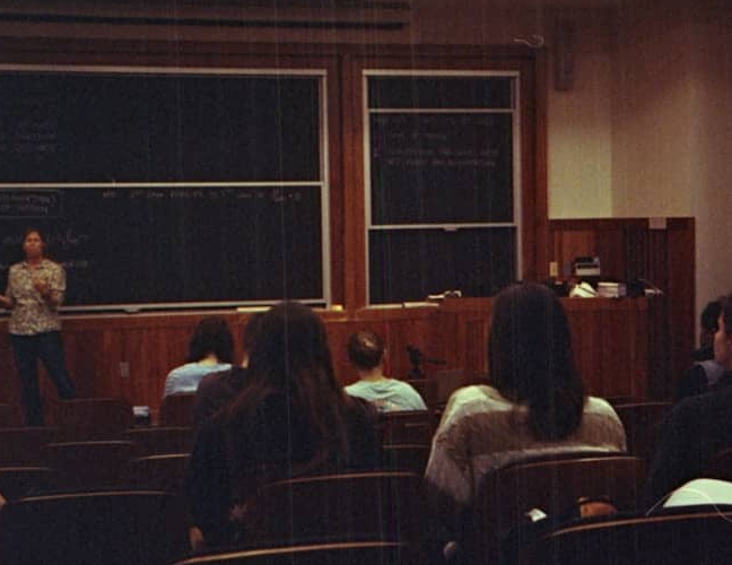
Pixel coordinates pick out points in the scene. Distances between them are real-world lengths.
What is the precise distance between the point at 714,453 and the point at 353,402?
0.94 metres

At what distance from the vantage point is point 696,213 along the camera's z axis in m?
8.77

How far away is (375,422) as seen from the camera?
10.4 ft

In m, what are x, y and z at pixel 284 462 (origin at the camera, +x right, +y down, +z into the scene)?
(-0.21, 0.46, 2.99)

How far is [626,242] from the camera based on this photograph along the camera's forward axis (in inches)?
372

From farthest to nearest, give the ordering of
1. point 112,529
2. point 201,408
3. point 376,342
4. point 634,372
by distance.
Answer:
point 634,372 > point 376,342 > point 201,408 > point 112,529

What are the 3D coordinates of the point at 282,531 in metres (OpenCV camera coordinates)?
(-0.18, 0.55, 2.58)

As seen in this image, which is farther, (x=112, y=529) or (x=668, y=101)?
(x=668, y=101)

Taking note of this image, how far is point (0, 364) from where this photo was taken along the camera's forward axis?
8233mm

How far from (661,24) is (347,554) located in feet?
26.2

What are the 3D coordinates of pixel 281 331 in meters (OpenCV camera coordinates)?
(-0.22, 0.13, 3.08)

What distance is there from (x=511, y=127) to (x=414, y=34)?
110 centimetres

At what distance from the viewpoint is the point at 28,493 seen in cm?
316

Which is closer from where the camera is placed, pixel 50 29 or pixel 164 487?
pixel 164 487

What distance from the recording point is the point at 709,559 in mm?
1869

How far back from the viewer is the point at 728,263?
354 inches

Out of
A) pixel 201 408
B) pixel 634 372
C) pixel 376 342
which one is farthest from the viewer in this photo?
pixel 634 372

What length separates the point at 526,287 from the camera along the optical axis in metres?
3.00

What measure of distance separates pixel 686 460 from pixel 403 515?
73 centimetres

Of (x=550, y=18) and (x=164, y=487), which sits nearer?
(x=164, y=487)

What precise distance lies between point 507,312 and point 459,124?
6.57 metres

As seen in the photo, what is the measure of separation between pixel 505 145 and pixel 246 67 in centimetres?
218

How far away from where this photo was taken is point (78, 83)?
861 cm
